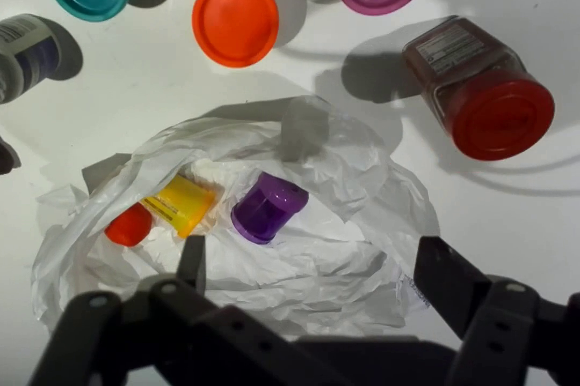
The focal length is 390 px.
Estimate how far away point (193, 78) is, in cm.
30.7
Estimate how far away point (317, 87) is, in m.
0.300
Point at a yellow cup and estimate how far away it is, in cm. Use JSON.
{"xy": [180, 203], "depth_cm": 33.4}
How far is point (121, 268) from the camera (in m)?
0.414
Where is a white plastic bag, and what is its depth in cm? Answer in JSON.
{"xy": [370, 177], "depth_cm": 26.0}
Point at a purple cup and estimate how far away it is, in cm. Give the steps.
Position in the image: (270, 208)
Endpoints: (247, 191), (286, 223)
Size in pixels = √((286 - 247)² + (223 - 191)²) = 50 px
Physical size ≈ 4.3 cm
Distance from the camera = focal length · physical size / size in pixels = 390 · 4.3 / 50 = 33.5 cm
